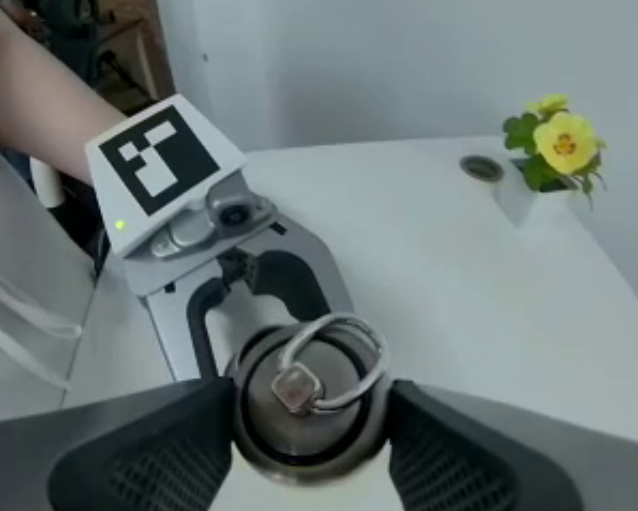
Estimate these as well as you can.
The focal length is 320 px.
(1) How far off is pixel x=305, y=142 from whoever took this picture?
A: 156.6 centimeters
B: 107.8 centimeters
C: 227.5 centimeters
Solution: B: 107.8 centimeters
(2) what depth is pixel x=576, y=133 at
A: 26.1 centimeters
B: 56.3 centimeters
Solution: A: 26.1 centimeters
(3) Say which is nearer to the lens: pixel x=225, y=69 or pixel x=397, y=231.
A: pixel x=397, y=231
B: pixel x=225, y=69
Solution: A: pixel x=397, y=231
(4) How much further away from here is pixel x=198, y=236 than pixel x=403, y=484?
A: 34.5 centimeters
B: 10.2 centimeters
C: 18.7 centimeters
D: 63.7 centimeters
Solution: B: 10.2 centimeters
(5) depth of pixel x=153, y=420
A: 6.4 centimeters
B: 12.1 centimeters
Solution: A: 6.4 centimeters
